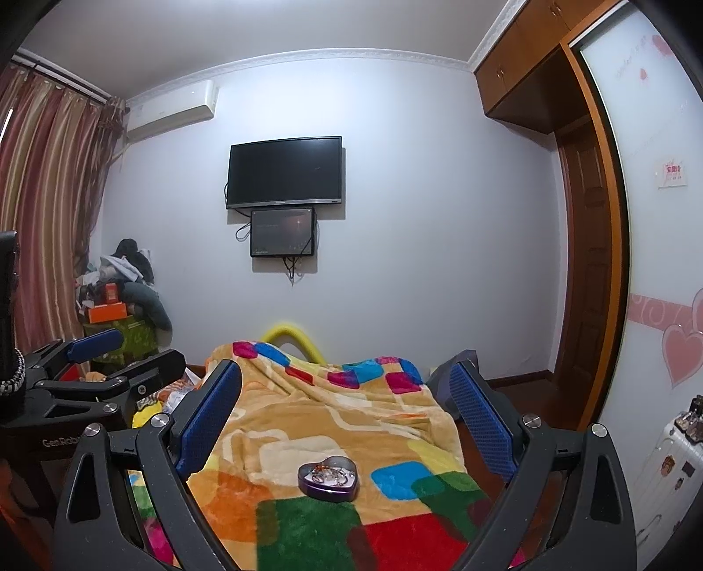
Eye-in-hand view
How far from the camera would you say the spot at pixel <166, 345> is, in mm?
1732 mm
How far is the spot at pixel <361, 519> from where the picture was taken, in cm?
28.9 cm
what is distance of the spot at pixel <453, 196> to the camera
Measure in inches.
62.6 in
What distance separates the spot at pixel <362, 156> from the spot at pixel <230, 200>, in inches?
34.4 in
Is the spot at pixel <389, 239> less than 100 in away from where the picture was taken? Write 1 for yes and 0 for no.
1
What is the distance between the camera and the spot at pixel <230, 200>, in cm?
153.6 cm
